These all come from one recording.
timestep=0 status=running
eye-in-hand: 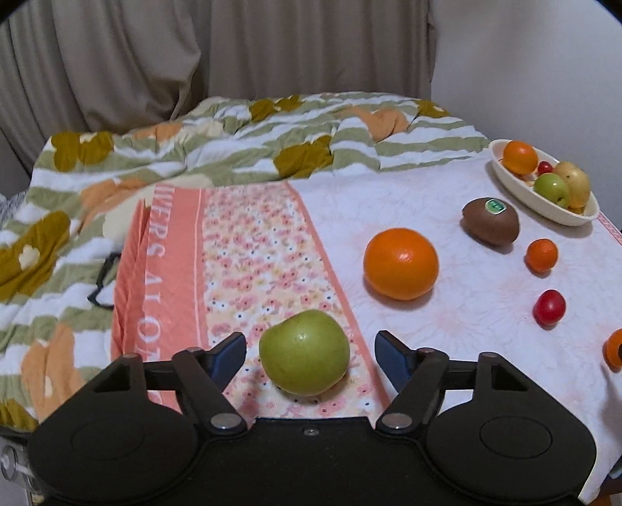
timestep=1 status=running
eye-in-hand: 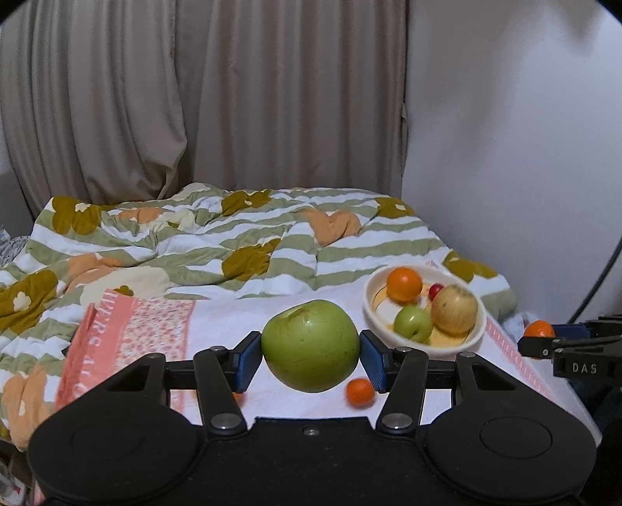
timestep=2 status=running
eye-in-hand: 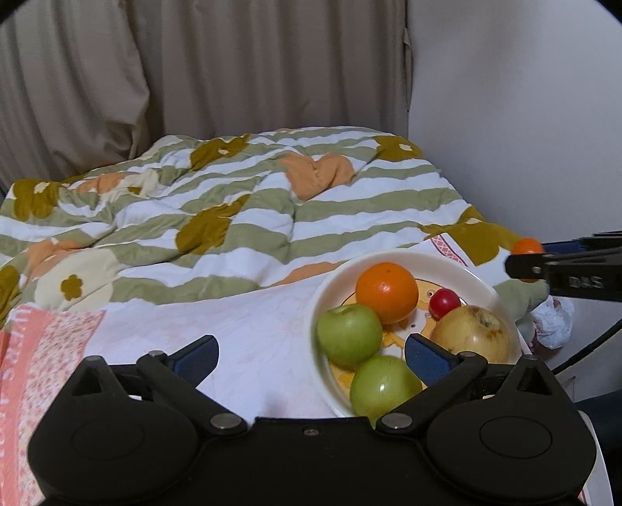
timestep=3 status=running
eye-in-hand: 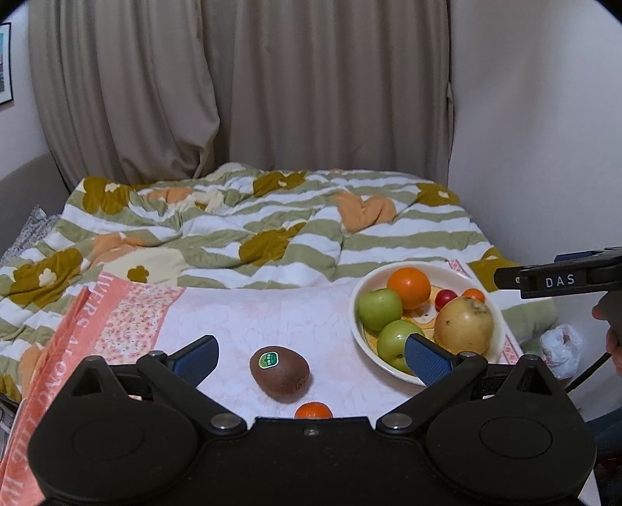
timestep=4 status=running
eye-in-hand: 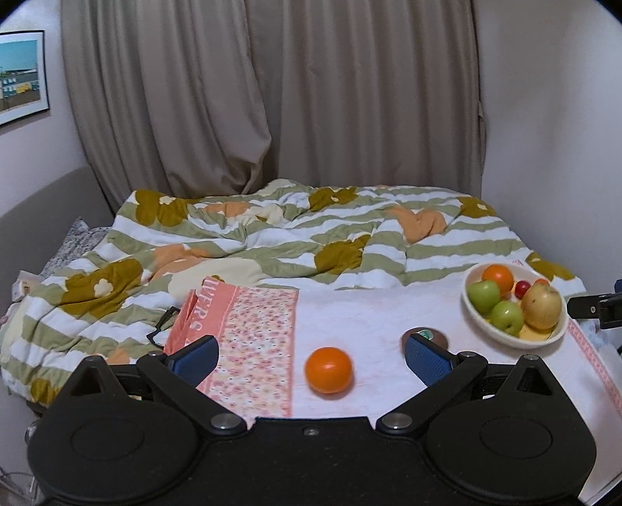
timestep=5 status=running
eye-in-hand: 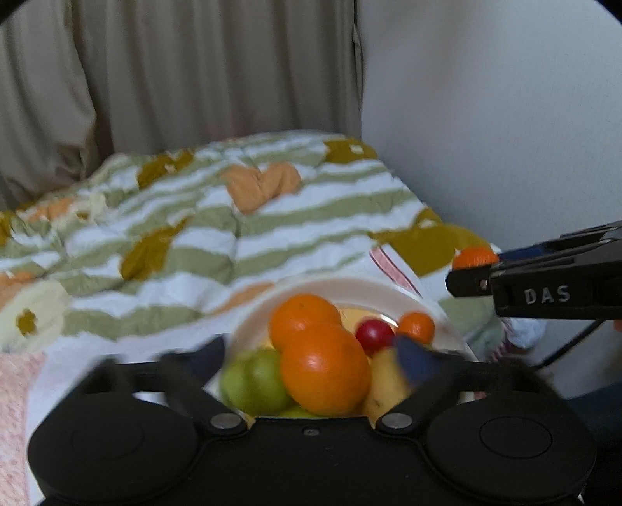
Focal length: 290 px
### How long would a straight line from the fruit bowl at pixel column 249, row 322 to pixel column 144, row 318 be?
Approximately 12.4 inches

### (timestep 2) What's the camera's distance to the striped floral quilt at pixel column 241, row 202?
Approximately 28.2 inches

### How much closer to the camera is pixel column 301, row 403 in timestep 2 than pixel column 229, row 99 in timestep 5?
30.9 inches

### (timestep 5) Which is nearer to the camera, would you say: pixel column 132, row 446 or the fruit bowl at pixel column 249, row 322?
Pixel column 132, row 446

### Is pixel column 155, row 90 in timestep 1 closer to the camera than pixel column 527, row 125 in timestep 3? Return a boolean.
False

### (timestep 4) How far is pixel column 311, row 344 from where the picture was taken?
Approximately 15.4 inches

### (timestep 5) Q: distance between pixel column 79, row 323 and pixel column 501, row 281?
Approximately 26.7 inches

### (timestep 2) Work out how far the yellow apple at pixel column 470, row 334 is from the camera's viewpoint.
Approximately 7.5 inches

